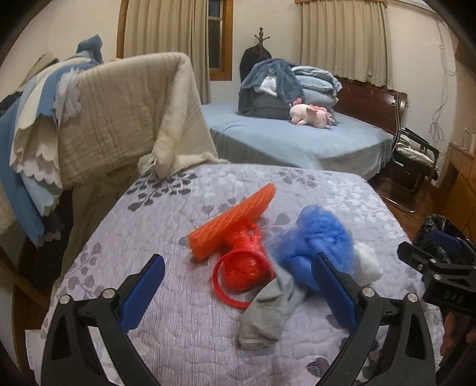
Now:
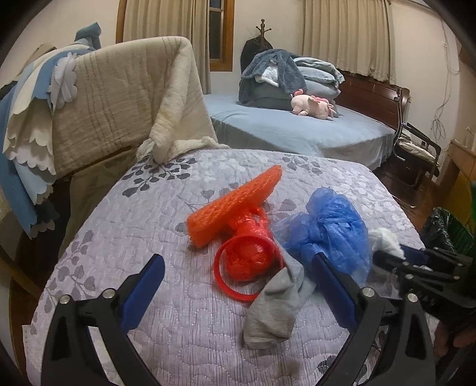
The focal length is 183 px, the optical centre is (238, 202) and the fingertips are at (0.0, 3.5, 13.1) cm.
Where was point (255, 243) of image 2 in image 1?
[249, 257]
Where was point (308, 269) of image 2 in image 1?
[297, 279]
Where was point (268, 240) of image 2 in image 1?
[260, 254]
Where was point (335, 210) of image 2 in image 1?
[320, 226]
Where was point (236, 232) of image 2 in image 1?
[232, 247]
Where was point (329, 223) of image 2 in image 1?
[314, 238]
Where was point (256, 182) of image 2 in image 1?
[250, 201]
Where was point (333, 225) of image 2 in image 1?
[318, 240]
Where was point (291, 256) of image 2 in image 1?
[282, 267]
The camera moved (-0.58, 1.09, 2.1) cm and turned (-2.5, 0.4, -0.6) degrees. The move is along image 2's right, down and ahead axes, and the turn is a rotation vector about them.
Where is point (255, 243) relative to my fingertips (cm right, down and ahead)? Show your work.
Same point in image 1: (249, 257)
Lens distortion: small
Corrected for the turn = (249, 257) rotated by (2.5, -0.4, 0.6) degrees = (247, 248)
Parallax in x = 247 - 255 = -8 px, too small to triangulate
Depth ≈ 15.4 cm
Right of the camera = (x - centre x) · depth / focal length = (255 - 238) · 15.4 / 183 = 1.4 cm
Down from the camera = (y - centre y) · depth / focal length = (243 - 202) · 15.4 / 183 = 3.5 cm
Offset = (right, down, depth) - fingertips = (1.4, 3.5, 15.4) - (0.0, 3.5, 13.1) = (1.4, 0.0, 2.3) cm
Between the fingers? no
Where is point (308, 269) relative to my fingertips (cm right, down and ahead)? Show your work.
Same point in image 1: (297, 279)
Lens distortion: large, but it mostly cancels out here
Corrected for the turn = (297, 279) rotated by (2.5, -0.4, 0.6) degrees = (294, 270)
Parallax in x = 294 - 308 = -14 px
Pixels from centre = 294 - 238 = 56 px
Depth = (focal length · move right - pixels from centre · move ahead) / parallax = (183 · (-0.58) - 56 · 2.1) / (-14) = (-106.14 - 117.6) / (-14) = -223.74 / (-14) = 16.0 cm
Right of the camera ≈ 6.8 cm
Down from the camera ≈ 6.5 cm
Offset = (right, down, depth) - fingertips = (6.8, 6.5, 16.0) - (0.0, 3.5, 13.1) = (6.8, 3.0, 2.9) cm
Between the fingers? no
